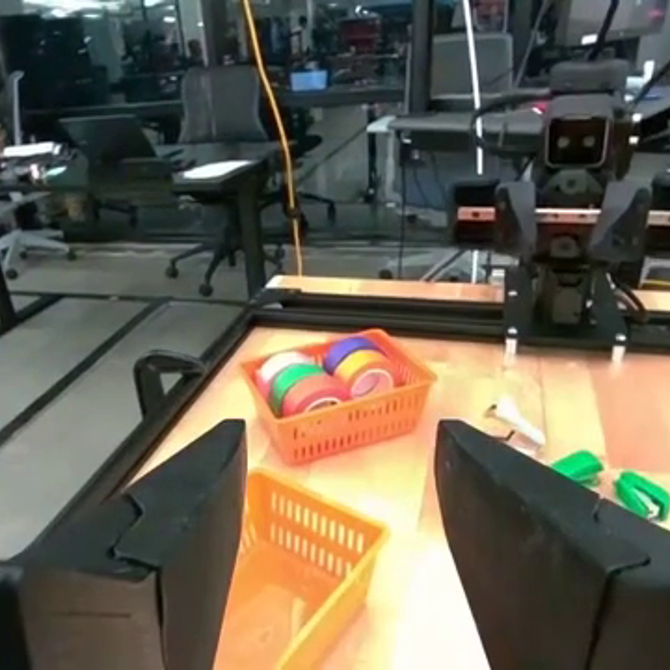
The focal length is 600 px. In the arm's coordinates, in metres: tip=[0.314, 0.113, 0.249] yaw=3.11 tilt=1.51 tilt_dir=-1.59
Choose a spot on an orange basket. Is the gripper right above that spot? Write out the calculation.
Orange basket: pixel (317, 434)
Going straight down, the gripper lands: below the picture
Error right in the picture: about 0.002 m
Error up in the picture: about 0.340 m
Picture right, in the arm's axes = (cos(yaw), sin(yaw)) = (cos(3.11), sin(3.11)) = (-1.000, 0.032)
Picture up, in the arm's axes = (-sin(yaw), cos(yaw)) = (-0.032, -1.000)
Move = error right * picture right + error up * picture up = 0.002 * (-1.000, 0.032) + 0.340 * (-0.032, -1.000) = (-0.013, -0.340) m
Target = tip + move = (0.314, 0.113) + (-0.013, -0.340) = (0.301, -0.227) m
Length of the move = sqrt((-0.013)^2 + (-0.340)^2) = 0.340 m
Lined up (within 0.02 m)? 0.340 >= 0.02, so no
